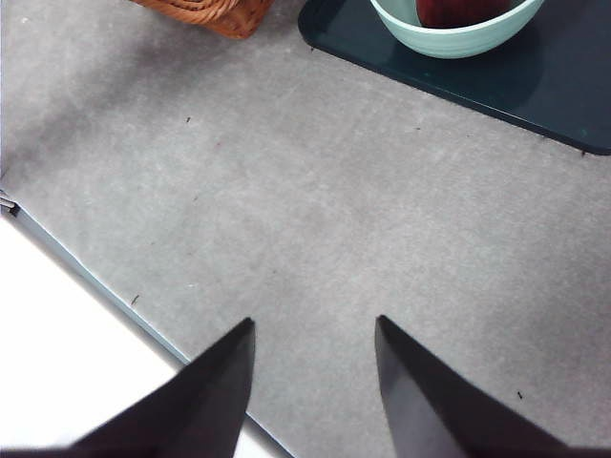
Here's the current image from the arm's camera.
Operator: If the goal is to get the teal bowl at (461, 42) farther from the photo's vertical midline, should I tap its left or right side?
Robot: Left
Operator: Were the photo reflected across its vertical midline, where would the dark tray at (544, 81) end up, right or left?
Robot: Left
